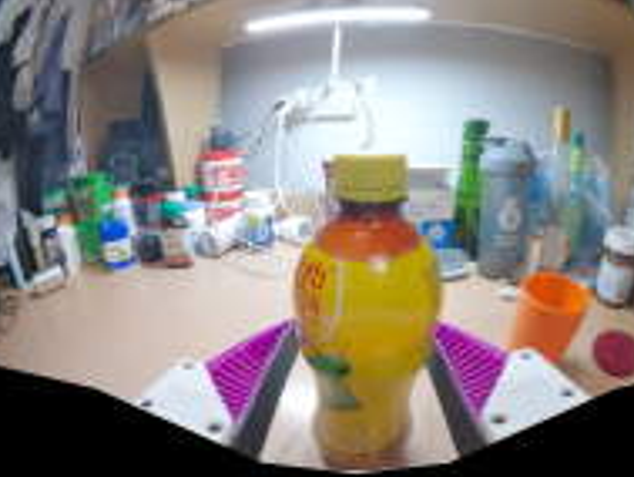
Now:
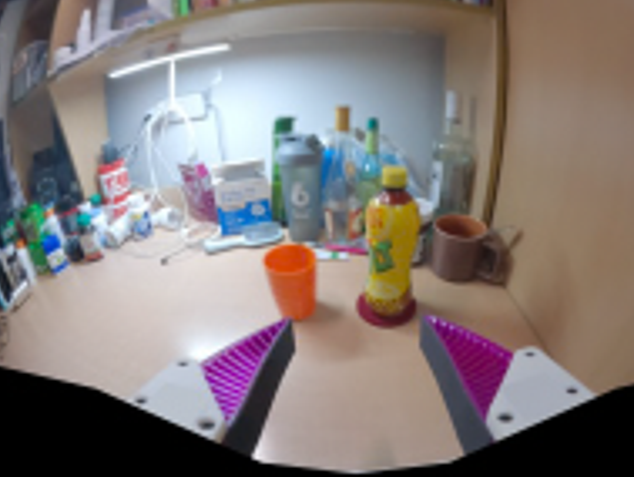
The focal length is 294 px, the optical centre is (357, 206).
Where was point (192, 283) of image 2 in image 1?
hidden
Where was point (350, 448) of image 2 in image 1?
out of view
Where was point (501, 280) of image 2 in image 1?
out of view
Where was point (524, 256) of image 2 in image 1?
out of view
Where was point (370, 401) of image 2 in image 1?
out of view
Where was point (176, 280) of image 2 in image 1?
hidden
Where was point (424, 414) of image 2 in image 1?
out of view
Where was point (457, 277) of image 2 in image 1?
out of view
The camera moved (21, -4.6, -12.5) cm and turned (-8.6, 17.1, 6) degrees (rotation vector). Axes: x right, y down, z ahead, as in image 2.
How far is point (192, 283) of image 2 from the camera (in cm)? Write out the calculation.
Match in image 1: hidden, so can't triangulate
Estimated depth: about 46.1 cm
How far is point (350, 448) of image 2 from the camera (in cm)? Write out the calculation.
Match in image 1: out of view, so can't triangulate
Estimated depth: about 22.0 cm
